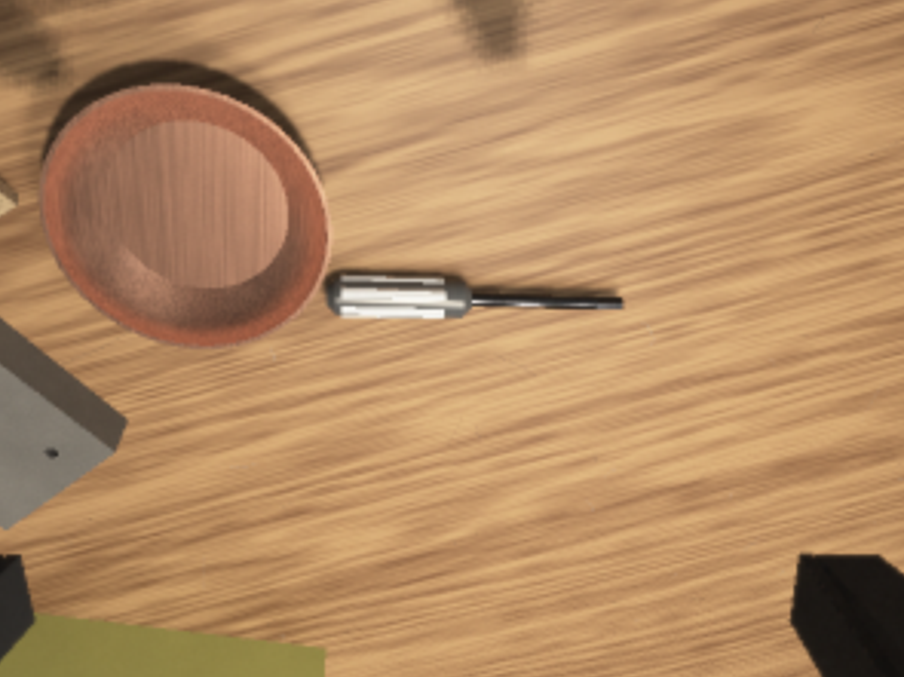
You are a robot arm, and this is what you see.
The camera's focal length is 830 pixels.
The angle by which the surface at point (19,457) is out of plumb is 90°.
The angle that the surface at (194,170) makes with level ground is 0°.
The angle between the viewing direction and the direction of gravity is 30°.
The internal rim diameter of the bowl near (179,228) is 3.2 inches.
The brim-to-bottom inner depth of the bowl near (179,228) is 0.6 inches.
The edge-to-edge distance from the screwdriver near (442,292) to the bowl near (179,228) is 0.4 inches.
